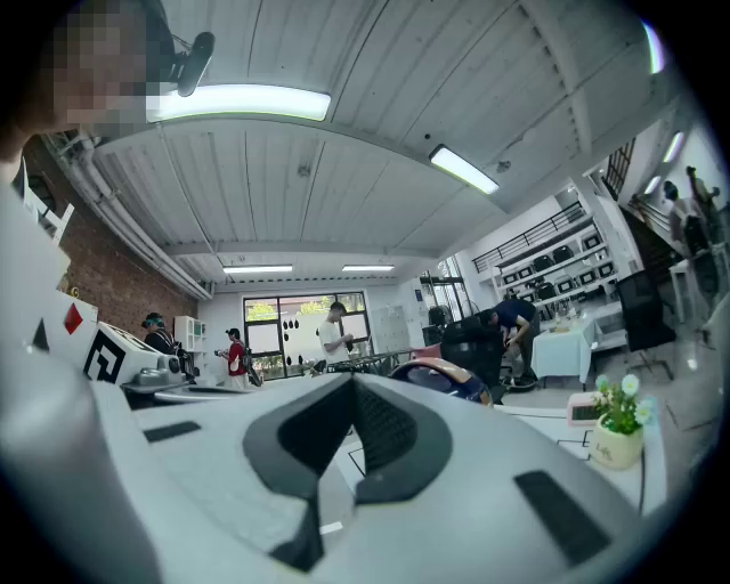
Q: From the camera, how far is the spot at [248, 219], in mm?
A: 2035 mm
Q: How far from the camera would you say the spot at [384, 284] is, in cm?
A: 526 cm
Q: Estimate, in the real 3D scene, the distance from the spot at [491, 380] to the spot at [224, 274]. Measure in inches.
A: 180 in
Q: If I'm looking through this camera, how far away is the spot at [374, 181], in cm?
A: 186 cm
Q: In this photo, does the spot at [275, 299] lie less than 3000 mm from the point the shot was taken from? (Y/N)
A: N
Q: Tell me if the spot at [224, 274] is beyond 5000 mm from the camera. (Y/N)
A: N
